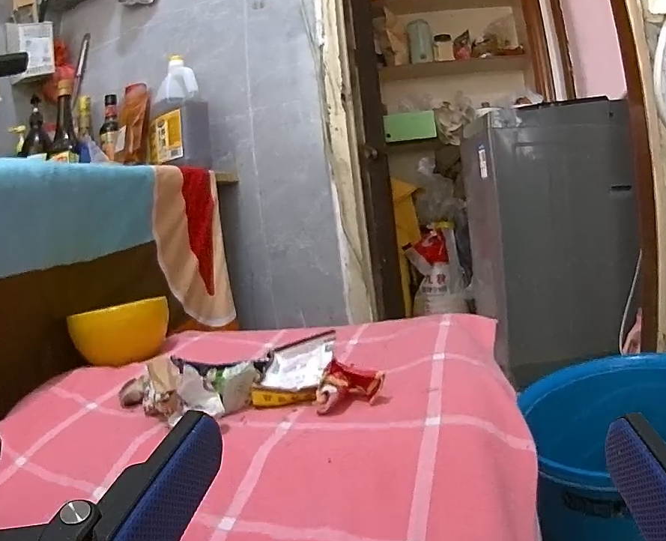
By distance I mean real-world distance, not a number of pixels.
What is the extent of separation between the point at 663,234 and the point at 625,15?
524mm

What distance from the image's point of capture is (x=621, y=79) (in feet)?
3.952

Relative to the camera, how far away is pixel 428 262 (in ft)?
5.859

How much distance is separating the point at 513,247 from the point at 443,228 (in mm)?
636

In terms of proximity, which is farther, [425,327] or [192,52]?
[192,52]

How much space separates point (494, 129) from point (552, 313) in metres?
0.560

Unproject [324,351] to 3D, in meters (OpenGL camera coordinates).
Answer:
(-0.007, -0.065, -0.371)

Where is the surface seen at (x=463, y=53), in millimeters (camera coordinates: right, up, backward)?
(590, 1047, -1968)

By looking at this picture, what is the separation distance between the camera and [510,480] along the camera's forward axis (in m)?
0.238

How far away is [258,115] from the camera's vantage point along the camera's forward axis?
927 mm

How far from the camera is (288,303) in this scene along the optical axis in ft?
3.213

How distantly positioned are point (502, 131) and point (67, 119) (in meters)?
1.089

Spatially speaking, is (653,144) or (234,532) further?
(653,144)

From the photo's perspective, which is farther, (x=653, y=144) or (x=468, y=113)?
(x=468, y=113)

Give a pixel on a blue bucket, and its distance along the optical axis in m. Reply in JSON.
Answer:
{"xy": [586, 424], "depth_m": 0.489}

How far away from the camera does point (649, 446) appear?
7.5 centimetres

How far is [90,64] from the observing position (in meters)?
0.988

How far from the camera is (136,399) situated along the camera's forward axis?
1.283 feet
